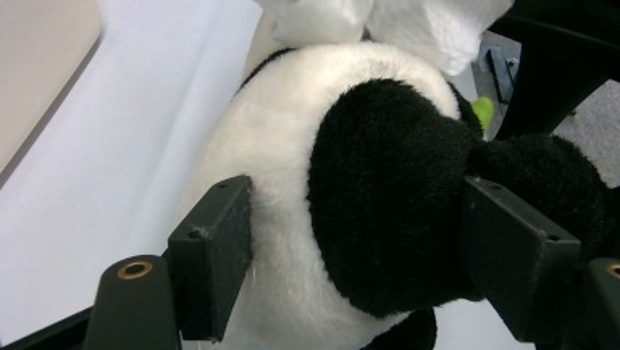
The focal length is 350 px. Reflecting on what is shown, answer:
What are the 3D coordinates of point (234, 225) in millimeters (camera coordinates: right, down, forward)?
(-19, 13, 89)

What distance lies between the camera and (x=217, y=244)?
7.4 cm

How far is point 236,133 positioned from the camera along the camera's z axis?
0.137 m

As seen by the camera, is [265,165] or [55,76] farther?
[55,76]

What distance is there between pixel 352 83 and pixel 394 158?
0.033 metres

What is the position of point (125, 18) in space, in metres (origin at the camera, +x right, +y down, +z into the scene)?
(-0.163, -0.138, 0.314)

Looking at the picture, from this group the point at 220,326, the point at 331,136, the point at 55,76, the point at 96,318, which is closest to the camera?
the point at 96,318

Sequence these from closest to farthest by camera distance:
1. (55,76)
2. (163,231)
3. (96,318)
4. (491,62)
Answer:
(96,318) → (163,231) → (55,76) → (491,62)

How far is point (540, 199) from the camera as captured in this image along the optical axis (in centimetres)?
8.8

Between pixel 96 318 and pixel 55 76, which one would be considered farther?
pixel 55 76

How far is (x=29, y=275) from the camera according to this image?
201 millimetres

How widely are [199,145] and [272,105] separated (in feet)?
0.460

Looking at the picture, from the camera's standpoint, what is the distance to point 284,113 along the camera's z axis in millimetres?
128

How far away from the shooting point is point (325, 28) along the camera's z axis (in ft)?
0.411

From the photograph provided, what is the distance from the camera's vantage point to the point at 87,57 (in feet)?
0.940

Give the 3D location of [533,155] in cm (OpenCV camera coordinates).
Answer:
(5.9, -0.5, 9.0)

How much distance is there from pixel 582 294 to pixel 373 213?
0.062 metres

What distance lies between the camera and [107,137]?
9.91 inches

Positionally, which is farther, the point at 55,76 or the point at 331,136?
the point at 55,76

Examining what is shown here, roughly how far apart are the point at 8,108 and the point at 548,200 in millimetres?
281

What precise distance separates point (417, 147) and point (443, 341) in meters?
0.144

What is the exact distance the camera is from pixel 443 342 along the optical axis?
0.655ft

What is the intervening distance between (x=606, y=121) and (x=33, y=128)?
5.421 ft
